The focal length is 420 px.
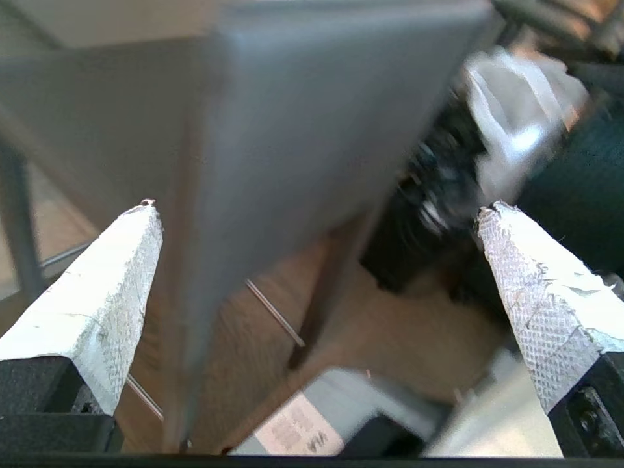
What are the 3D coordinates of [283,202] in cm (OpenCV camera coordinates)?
(-2.3, -2.5, 34.5)

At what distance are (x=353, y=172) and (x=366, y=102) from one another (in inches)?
3.64

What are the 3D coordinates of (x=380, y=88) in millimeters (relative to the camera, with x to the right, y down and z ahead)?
(56, -119, 351)

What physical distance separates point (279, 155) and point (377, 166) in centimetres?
20.5

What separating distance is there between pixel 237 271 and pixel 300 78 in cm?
17.3

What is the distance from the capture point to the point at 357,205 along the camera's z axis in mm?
517

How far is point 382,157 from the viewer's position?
466 mm

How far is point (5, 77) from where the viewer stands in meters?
0.503

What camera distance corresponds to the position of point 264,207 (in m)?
0.326

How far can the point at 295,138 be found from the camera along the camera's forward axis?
0.296 meters

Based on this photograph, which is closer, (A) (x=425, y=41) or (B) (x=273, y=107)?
(B) (x=273, y=107)

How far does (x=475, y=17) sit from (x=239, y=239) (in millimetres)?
313

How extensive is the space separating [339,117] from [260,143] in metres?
0.089

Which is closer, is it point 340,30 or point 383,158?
point 340,30

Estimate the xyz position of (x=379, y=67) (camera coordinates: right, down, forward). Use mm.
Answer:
(52, -127, 327)

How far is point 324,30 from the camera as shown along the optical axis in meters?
0.254

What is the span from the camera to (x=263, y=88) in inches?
9.27

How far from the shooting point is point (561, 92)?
917 millimetres

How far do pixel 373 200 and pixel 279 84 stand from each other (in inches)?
12.82

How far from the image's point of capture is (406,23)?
0.320 meters
